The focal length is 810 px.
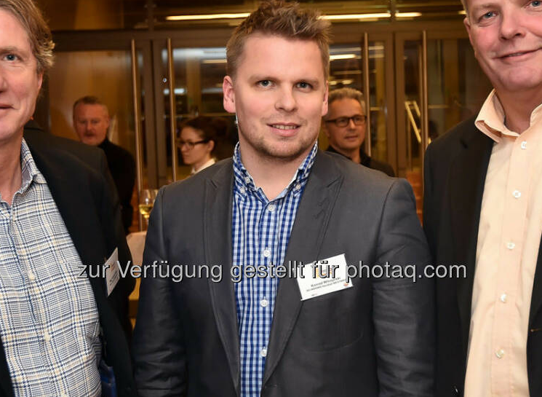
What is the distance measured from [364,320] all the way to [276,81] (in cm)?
60

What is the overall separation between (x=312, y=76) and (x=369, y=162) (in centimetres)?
383

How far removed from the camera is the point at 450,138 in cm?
212

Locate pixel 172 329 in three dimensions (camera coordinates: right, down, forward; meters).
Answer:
(-0.25, 0.33, 2.03)

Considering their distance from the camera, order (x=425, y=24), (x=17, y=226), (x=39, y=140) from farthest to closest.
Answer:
(x=425, y=24), (x=39, y=140), (x=17, y=226)

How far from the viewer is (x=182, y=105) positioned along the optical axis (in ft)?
30.4

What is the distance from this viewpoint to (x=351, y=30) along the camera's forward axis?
919 cm

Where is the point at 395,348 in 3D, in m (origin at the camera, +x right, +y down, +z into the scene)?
(0.29, 0.35, 1.88)

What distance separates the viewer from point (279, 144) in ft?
6.35

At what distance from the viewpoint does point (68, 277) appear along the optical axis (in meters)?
1.82

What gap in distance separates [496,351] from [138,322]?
2.87 ft

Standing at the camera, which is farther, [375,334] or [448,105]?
[448,105]

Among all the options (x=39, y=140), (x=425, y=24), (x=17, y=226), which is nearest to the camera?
(x=17, y=226)

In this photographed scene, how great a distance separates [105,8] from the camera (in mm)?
9239

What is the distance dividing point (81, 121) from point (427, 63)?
4.15 metres

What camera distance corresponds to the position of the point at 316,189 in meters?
1.98

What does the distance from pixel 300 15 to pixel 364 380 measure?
89 cm

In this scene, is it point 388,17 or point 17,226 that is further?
point 388,17

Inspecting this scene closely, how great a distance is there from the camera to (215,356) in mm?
1918

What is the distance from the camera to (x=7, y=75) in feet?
5.77

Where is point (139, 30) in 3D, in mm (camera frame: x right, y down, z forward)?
(-1480, -1890, 9221)

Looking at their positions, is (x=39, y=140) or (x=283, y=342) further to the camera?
(x=39, y=140)

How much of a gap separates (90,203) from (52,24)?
25.8 ft
